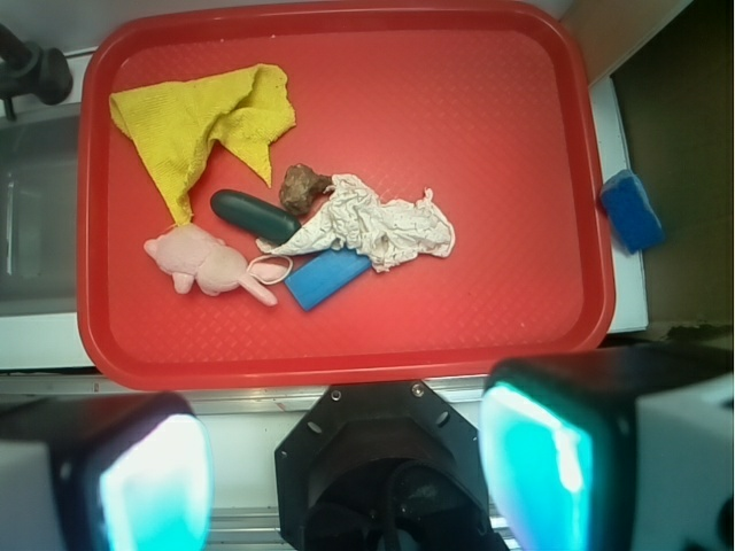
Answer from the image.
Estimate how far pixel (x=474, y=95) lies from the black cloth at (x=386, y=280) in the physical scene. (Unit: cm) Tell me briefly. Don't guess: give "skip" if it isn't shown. skip
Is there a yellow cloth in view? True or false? True
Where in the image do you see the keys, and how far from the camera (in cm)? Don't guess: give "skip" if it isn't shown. skip
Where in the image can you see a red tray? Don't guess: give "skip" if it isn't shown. (x=505, y=171)
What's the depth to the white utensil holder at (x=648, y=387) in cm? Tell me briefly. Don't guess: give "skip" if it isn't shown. skip
